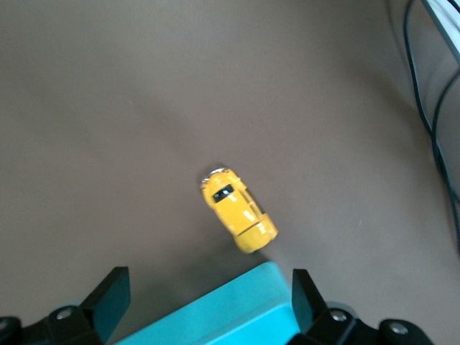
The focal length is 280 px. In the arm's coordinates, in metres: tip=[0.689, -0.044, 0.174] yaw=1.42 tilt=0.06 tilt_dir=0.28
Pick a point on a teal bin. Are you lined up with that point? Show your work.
Teal bin: at (230, 313)
Where the gripper would land: (217, 204)
Error right in the image ~ 0.011 m
Error up in the image ~ -0.101 m
Image right, in the arm's axes = (cos(yaw), sin(yaw)) = (cos(1.42), sin(1.42)) = (0.150, 0.989)
Image up, in the arm's axes = (-sin(yaw), cos(yaw)) = (-0.989, 0.150)
Move = error right * image right + error up * image up = 0.011 * (0.150, 0.989) + (-0.101) * (-0.989, 0.150) = (0.102, -0.004) m
New position = tip + move = (0.689, -0.044) + (0.102, -0.004) = (0.791, -0.048) m
Length of the move = sqrt(0.102**2 + (-0.004)**2) = 0.102 m
Lined up (within 0.02 m)? 0.102 >= 0.02, so no
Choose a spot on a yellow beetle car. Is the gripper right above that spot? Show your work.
Yellow beetle car: at (237, 208)
Where the gripper would land: (217, 204)
Error right in the image ~ 0.022 m
Error up in the image ~ -0.005 m
Image right, in the arm's axes = (cos(yaw), sin(yaw)) = (cos(1.42), sin(1.42)) = (0.150, 0.989)
Image up, in the arm's axes = (-sin(yaw), cos(yaw)) = (-0.989, 0.150)
Move = error right * image right + error up * image up = 0.022 * (0.150, 0.989) + (-0.005) * (-0.989, 0.150) = (0.008, 0.021) m
New position = tip + move = (0.689, -0.044) + (0.008, 0.021) = (0.697, -0.023) m
Length of the move = sqrt(0.008**2 + 0.021**2) = 0.022 m
Lined up (within 0.02 m)? 0.022 >= 0.02, so no
